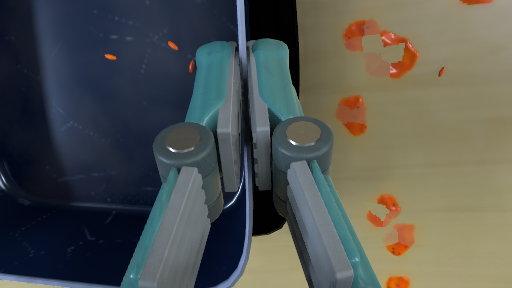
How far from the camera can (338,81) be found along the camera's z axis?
0.232 meters

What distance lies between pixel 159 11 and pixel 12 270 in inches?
5.03

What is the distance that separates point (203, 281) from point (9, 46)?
14.4 cm

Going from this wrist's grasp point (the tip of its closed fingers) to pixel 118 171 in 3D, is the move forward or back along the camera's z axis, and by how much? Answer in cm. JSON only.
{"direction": "forward", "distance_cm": 7.3}

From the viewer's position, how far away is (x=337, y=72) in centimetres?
23.1

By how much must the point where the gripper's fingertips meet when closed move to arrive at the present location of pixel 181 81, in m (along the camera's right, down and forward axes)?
(-0.029, -0.012, 0.052)

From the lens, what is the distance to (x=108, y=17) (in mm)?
187

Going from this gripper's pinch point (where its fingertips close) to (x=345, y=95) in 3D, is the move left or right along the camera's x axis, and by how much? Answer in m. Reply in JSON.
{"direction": "right", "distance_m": 0.053}

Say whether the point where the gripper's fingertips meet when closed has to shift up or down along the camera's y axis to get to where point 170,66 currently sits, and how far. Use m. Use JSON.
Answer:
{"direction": "up", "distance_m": 0.019}

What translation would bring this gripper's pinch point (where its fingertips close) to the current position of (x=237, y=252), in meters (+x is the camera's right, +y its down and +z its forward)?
(-0.003, 0.057, 0.027)

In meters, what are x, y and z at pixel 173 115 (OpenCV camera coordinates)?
(-0.037, -0.013, 0.193)

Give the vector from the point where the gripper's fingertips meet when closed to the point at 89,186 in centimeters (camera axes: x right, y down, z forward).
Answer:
(-8.0, 3.7, 7.9)

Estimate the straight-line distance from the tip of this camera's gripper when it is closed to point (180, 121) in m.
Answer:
0.066

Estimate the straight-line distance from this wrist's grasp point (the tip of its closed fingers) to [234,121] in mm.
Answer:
26

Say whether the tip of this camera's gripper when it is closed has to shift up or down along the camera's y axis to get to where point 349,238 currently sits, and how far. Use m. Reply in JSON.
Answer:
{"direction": "down", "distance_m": 0.033}

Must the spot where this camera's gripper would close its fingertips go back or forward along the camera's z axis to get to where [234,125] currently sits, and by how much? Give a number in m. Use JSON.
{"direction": "back", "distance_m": 0.025}

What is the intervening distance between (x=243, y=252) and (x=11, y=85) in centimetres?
14.5

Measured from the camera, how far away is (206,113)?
4.33 inches

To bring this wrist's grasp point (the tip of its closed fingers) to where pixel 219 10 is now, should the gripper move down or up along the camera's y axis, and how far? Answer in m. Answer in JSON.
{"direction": "up", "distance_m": 0.040}

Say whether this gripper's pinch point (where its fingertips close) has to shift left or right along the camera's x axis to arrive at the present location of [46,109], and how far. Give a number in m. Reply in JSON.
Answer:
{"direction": "left", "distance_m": 0.099}
